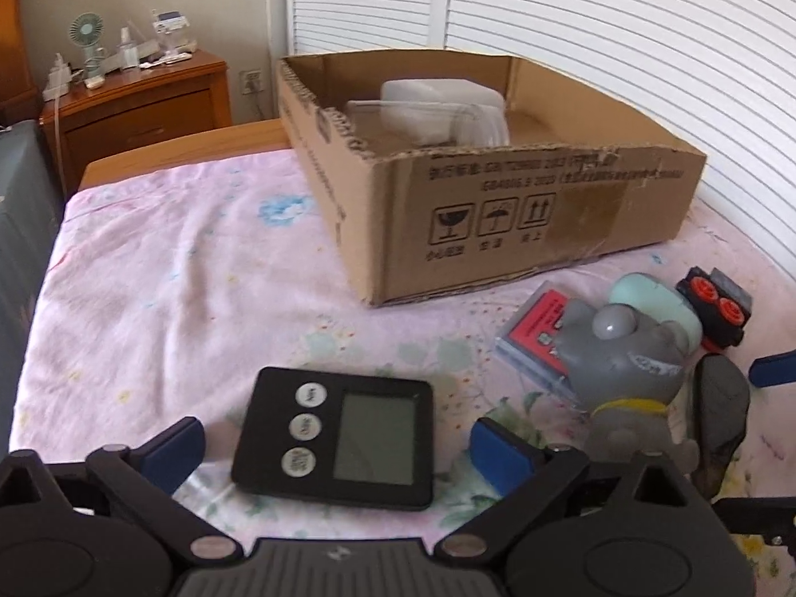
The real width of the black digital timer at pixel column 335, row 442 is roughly 6.8 centimetres.
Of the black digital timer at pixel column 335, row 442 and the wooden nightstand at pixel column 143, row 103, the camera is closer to the black digital timer.
